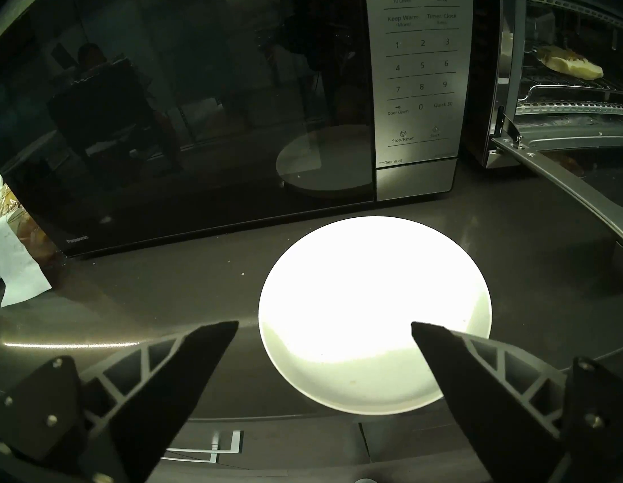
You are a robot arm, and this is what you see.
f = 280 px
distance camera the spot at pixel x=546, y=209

About 26.9 cm

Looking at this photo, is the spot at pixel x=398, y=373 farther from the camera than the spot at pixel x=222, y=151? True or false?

False

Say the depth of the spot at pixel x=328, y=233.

About 27.5 cm

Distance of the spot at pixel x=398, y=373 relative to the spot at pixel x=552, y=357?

About 11.7 cm

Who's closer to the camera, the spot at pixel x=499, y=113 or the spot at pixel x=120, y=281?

The spot at pixel x=499, y=113

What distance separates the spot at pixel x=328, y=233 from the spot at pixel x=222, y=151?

About 12.9 cm

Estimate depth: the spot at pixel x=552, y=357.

About 16.8 cm

